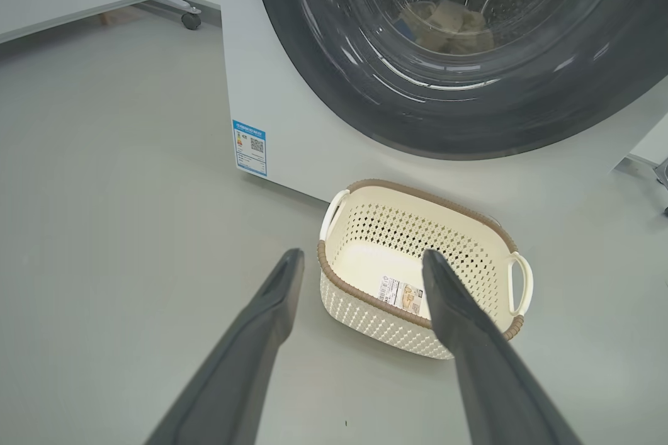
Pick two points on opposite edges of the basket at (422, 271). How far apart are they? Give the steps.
Physical span: about 24.0 cm
Edge pixels: (396, 347), (448, 201)
Span in the image = sqrt((448 - 396)^2 + (347 - 201)^2) = 155 px
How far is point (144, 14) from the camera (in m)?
1.054
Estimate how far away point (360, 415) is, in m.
0.386
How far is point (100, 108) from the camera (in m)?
0.674
